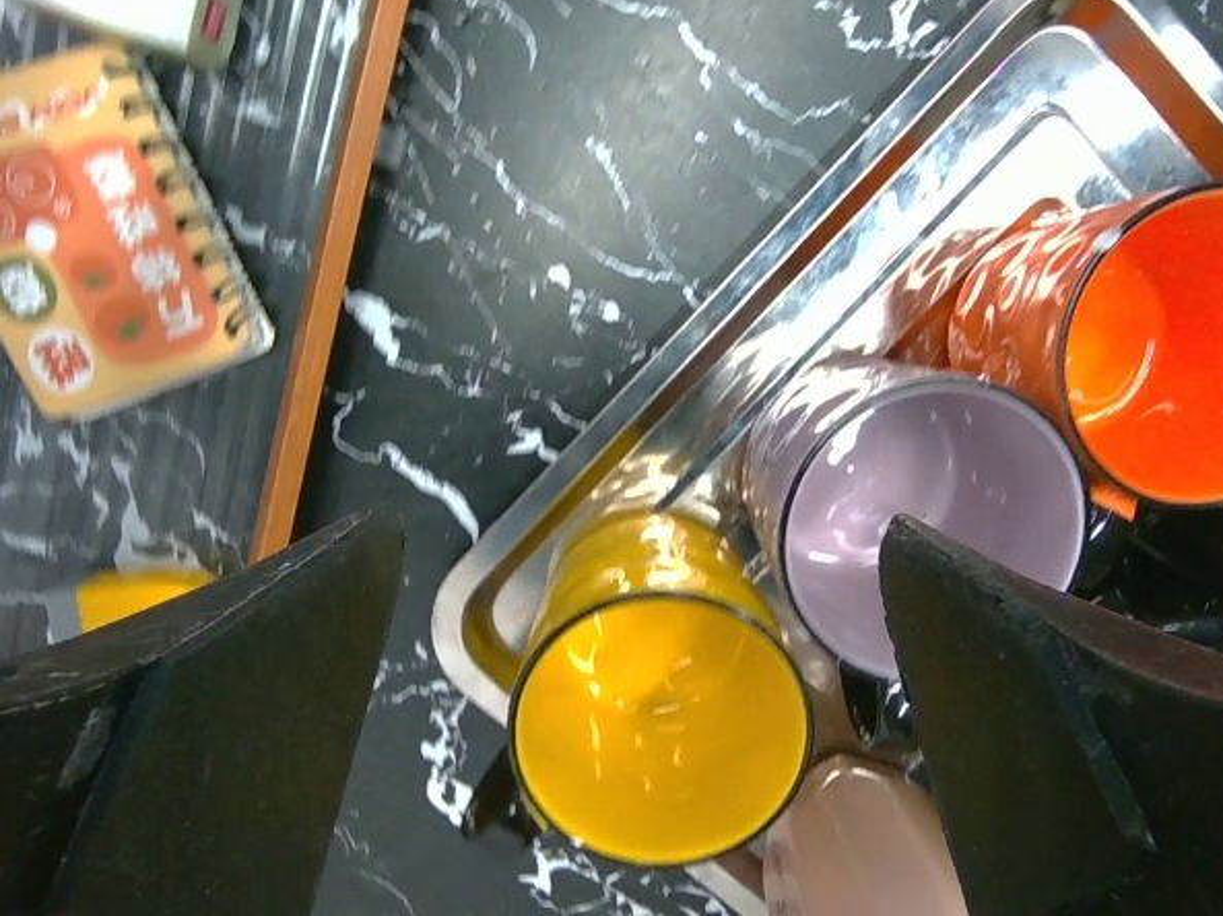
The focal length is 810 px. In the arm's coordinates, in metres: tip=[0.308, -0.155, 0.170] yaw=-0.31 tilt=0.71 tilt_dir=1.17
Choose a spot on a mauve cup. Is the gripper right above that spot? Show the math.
Mauve cup: pixel (869, 440)
Going straight down, the gripper lands at: (613, 411)
Gap right in the picture: about 0.096 m
Gap up in the picture: about -0.012 m
Picture right, in the arm's axes = (cos(yaw), sin(yaw)) = (cos(-0.31), sin(-0.31)) = (0.952, -0.305)
Picture up, in the arm's axes = (-sin(yaw), cos(yaw)) = (0.305, 0.952)
Move = gap right * picture right + gap up * picture up = 0.096 * (0.952, -0.305) + (-0.012) * (0.305, 0.952) = (0.088, -0.041) m
Goal = tip + move = (0.308, -0.155) + (0.088, -0.041) = (0.396, -0.196) m
Distance to move = sqrt(0.088^2 + (-0.041)^2) = 0.097 m
Lined up (within 0.02 m)? 0.097 >= 0.02, so no
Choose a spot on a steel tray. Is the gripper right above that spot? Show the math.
Steel tray: pixel (1075, 91)
Going straight down, the gripper lands at: (613, 411)
Gap right in the picture: about 0.165 m
Gap up in the picture: about 0.114 m
Picture right, in the arm's axes = (cos(yaw), sin(yaw)) = (cos(-0.31), sin(-0.31)) = (0.952, -0.305)
Picture up, in the arm's axes = (-sin(yaw), cos(yaw)) = (0.305, 0.952)
Move = gap right * picture right + gap up * picture up = 0.165 * (0.952, -0.305) + 0.114 * (0.305, 0.952) = (0.192, 0.058) m
Goal = tip + move = (0.308, -0.155) + (0.192, 0.058) = (0.500, -0.097) m
Distance to move = sqrt(0.192^2 + 0.058^2) = 0.201 m
Lined up (within 0.02 m)? 0.201 >= 0.02, so no
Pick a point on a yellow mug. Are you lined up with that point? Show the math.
Yellow mug: pixel (663, 704)
Going straight down, the gripper lands at: (613, 411)
Gap right in the picture: about 0.017 m
Gap up in the picture: about -0.112 m
Picture right, in the arm's axes = (cos(yaw), sin(yaw)) = (cos(-0.31), sin(-0.31)) = (0.952, -0.305)
Picture up, in the arm's axes = (-sin(yaw), cos(yaw)) = (0.305, 0.952)
Move = gap right * picture right + gap up * picture up = 0.017 * (0.952, -0.305) + (-0.112) * (0.305, 0.952) = (-0.018, -0.112) m
Goal = tip + move = (0.308, -0.155) + (-0.018, -0.112) = (0.290, -0.267) m
Distance to move = sqrt((-0.018)^2 + (-0.112)^2) = 0.113 m
Lined up (within 0.02 m)? 0.113 >= 0.02, so no
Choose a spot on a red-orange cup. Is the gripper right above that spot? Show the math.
Red-orange cup: pixel (1151, 318)
Going straight down, the gripper lands at: (613, 411)
Gap right in the picture: about 0.193 m
Gap up in the picture: about 0.033 m
Picture right, in the arm's axes = (cos(yaw), sin(yaw)) = (cos(-0.31), sin(-0.31)) = (0.952, -0.305)
Picture up, in the arm's axes = (-sin(yaw), cos(yaw)) = (0.305, 0.952)
Move = gap right * picture right + gap up * picture up = 0.193 * (0.952, -0.305) + 0.033 * (0.305, 0.952) = (0.194, -0.027) m
Goal = tip + move = (0.308, -0.155) + (0.194, -0.027) = (0.502, -0.182) m
Distance to move = sqrt(0.194^2 + (-0.027)^2) = 0.196 m
Lined up (within 0.02 m)? 0.196 >= 0.02, so no
